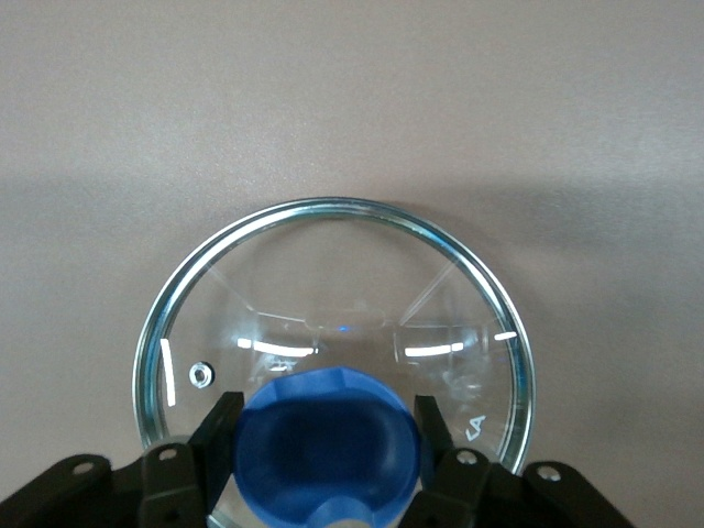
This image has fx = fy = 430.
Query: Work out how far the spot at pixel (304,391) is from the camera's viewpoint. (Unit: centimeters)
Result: 13.4 centimeters from the camera.
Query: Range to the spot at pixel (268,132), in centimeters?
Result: The camera is 20.6 centimeters from the spot at pixel (268,132).
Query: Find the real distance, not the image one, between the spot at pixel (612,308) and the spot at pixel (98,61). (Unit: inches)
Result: It comes to 11.0 inches.
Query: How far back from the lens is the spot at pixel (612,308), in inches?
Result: About 8.3 inches.
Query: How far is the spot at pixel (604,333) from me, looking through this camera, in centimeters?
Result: It's about 21.2 centimeters away.
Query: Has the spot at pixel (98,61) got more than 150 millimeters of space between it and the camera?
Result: Yes.
